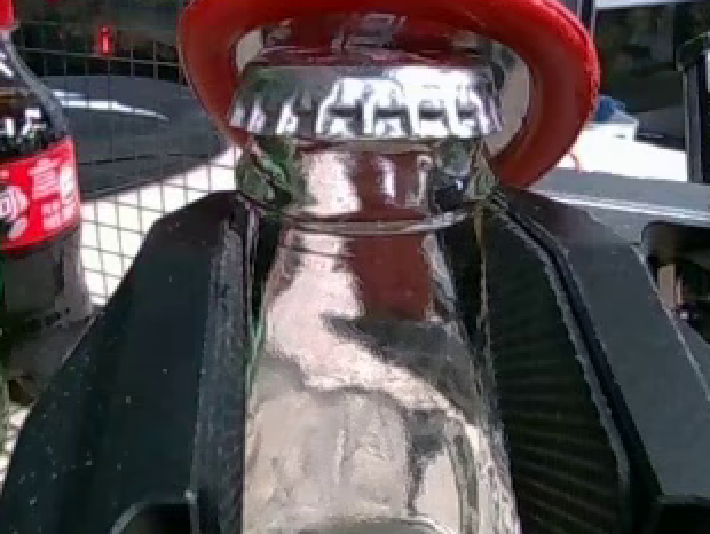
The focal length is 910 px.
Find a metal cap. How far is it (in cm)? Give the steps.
Position in the image: (298, 95)
Opposite edges: (237, 95), (495, 95)
Apparent span = 495 - 237 = 258 px
Physical span ≈ 2.7 cm
Depth = focal length · physical span / apparent span = 910 · 2.7 / 258 = 9.5 cm
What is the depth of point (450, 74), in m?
0.091
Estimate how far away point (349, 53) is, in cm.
9.4
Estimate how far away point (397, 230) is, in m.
0.094
